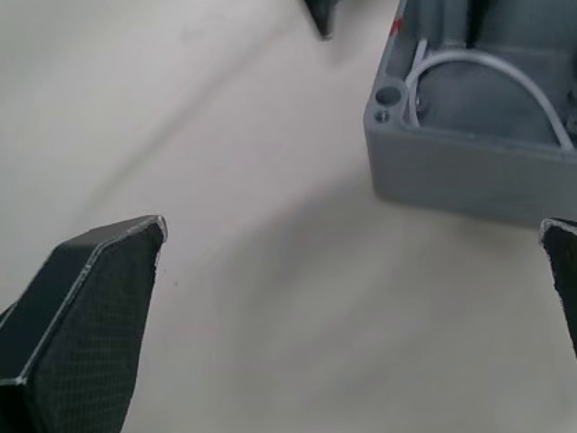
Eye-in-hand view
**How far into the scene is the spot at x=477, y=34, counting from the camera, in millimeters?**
183 millimeters

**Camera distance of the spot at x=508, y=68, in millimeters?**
180 millimeters

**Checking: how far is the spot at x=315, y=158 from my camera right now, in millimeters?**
187 millimeters

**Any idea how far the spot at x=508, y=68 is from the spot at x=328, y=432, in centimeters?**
13.0 centimeters

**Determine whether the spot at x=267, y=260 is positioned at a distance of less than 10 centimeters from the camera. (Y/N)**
N

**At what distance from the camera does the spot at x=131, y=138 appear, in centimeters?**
20.9 centimeters

